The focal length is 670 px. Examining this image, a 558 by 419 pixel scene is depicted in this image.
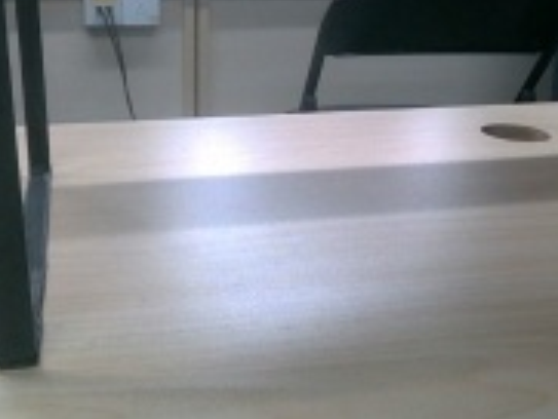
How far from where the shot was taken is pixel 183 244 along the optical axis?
356mm

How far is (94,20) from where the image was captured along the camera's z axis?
1480 mm

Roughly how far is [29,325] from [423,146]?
372 millimetres

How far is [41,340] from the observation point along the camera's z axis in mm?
265

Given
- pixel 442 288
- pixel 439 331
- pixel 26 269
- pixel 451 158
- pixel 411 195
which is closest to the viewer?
pixel 26 269

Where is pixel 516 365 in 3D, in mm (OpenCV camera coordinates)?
(89, 59, 271)

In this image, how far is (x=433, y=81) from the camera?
5.676 feet

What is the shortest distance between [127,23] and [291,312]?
1357mm

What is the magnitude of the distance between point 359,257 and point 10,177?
0.610 feet

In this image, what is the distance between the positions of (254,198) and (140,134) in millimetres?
169

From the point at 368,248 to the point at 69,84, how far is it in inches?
51.51

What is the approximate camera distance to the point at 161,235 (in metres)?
0.365

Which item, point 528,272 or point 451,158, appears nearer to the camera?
point 528,272

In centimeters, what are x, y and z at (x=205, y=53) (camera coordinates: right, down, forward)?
(-18.3, -38.2, 161.9)

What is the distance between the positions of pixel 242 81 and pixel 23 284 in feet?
4.862

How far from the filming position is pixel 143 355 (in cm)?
26.1

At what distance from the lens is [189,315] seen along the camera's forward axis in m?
0.291

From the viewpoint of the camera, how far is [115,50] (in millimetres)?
1527

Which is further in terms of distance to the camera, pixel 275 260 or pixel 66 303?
pixel 275 260

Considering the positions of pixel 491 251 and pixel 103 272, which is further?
pixel 491 251

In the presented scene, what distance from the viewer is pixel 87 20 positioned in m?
1.475

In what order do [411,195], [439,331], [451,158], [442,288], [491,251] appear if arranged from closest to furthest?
[439,331] → [442,288] → [491,251] → [411,195] → [451,158]

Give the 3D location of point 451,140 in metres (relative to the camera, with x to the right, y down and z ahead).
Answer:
(0.137, -0.057, 0.556)
